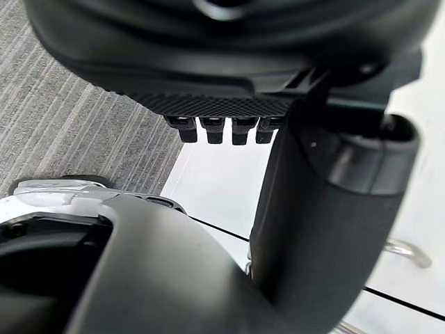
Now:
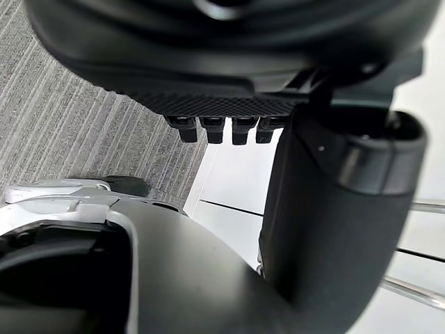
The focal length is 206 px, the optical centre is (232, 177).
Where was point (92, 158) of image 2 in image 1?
[48, 158]
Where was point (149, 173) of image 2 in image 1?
[113, 177]
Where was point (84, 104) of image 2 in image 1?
[44, 98]
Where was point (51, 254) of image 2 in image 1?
on the gripper
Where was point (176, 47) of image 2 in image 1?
on the gripper
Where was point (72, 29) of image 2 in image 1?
on the gripper
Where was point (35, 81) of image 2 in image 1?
out of view
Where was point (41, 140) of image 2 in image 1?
out of view
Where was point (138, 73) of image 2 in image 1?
on the gripper
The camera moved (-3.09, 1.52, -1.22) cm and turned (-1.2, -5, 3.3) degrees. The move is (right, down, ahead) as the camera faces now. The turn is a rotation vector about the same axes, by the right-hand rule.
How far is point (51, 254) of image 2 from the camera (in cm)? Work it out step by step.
In image 1: it moves with the camera, so can't triangulate
Depth ≈ 6.6 cm
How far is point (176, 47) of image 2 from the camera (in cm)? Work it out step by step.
In image 1: it moves with the camera, so can't triangulate
Depth ≈ 4.4 cm
